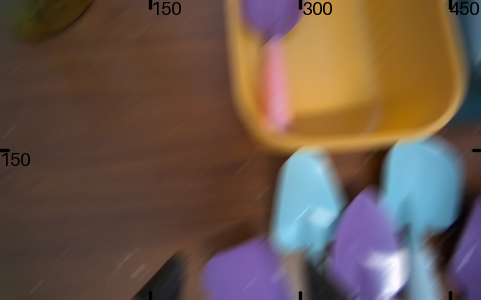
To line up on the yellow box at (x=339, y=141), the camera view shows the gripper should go up.
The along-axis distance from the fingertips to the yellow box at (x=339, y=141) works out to 5 cm.
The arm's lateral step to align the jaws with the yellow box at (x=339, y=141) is 7 cm right.
